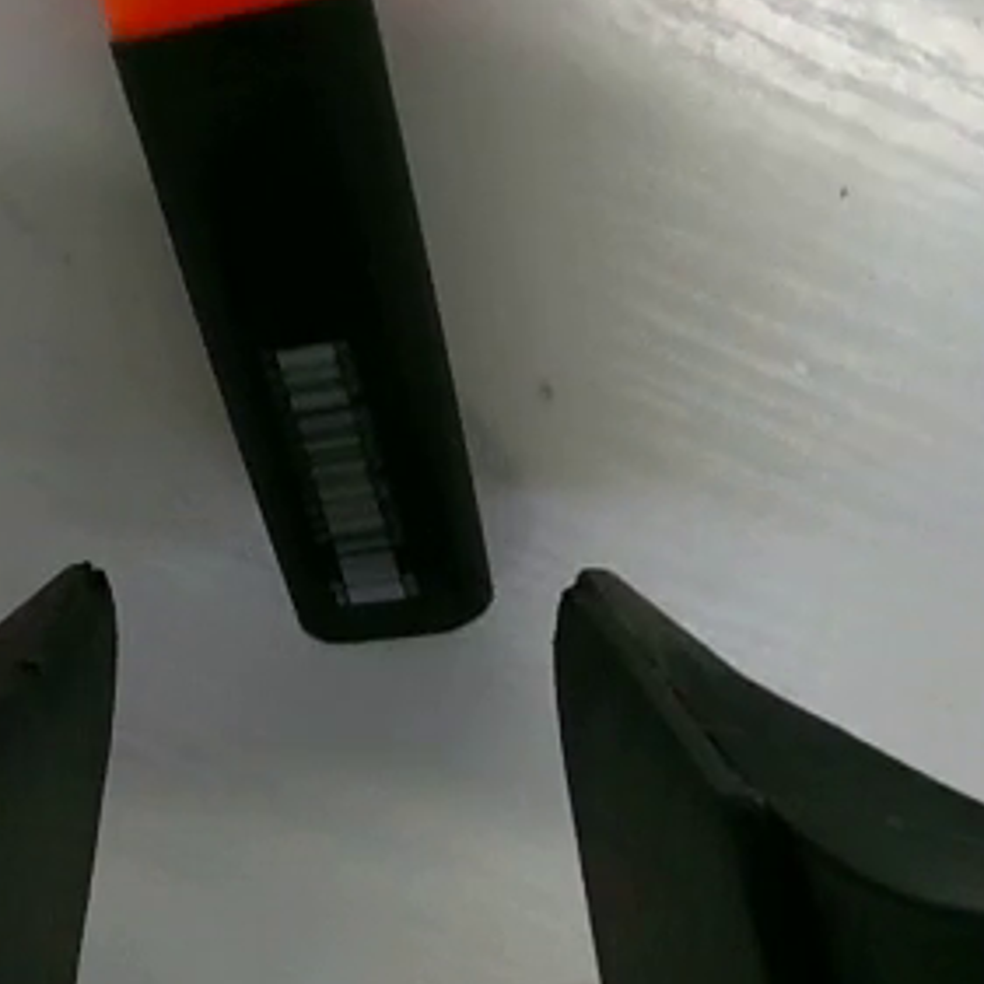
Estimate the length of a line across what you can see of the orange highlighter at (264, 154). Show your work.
Real span ≈ 2.5 cm
Endpoints: (154, 184), (398, 119)
Span in pixels = √((398 − 154)² + (184 − 119)²) = 253 px
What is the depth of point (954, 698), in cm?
17.1
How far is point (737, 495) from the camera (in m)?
0.163
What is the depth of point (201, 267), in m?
0.140
